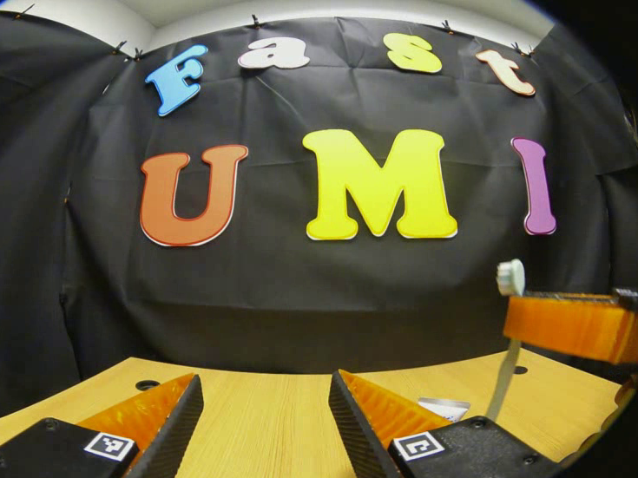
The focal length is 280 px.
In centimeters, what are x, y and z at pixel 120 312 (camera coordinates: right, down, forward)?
(-48.0, 19.9, 52.8)

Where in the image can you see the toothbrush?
(508, 352)

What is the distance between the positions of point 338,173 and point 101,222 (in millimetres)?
587

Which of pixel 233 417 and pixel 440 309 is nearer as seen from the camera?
pixel 233 417

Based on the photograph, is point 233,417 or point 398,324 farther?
point 398,324

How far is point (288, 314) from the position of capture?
544 millimetres

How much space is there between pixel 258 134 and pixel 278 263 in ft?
1.217

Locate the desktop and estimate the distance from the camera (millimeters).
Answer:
[258, 456], 242 millimeters

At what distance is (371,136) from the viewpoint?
62.3cm

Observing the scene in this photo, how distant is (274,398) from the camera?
16.07 inches

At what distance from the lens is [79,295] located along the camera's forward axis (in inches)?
19.30

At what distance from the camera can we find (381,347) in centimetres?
53.8

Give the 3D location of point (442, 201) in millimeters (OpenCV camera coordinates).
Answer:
(283, -100, 587)

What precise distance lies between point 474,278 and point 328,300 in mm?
340

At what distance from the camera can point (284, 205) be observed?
59.9 cm

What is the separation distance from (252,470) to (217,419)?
0.136m

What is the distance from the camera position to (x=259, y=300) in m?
0.550

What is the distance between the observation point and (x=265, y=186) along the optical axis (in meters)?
0.609

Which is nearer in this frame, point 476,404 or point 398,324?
point 476,404
